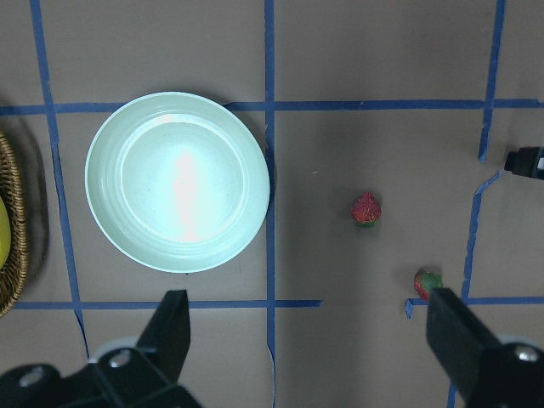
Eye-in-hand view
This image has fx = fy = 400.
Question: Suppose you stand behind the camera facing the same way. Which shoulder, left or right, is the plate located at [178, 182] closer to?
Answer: left

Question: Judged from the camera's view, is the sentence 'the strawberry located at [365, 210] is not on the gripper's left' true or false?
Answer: true

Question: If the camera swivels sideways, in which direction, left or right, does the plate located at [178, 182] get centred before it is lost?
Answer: left

